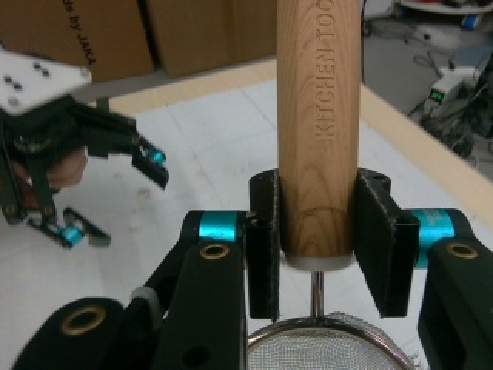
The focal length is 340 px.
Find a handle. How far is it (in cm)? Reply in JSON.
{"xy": [319, 42], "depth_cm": 8.9}
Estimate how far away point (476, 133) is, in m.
1.62
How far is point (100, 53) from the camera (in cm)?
171.6
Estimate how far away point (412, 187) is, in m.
0.43
